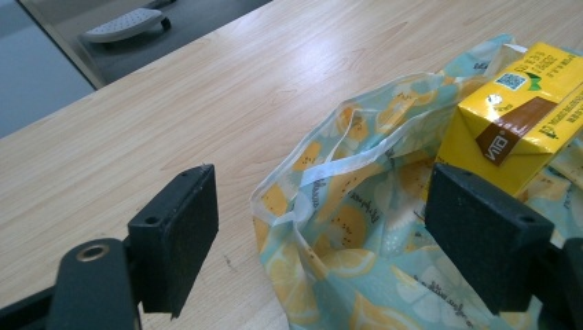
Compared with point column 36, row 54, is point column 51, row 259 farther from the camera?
no

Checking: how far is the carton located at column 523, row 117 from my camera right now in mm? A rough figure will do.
123

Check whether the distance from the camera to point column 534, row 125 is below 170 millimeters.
yes

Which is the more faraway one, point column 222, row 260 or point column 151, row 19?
point column 151, row 19

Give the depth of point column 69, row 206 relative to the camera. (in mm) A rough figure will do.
272

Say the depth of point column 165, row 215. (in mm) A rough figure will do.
68

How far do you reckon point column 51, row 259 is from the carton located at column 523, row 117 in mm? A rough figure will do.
333

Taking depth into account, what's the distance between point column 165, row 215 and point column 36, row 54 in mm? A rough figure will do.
1348

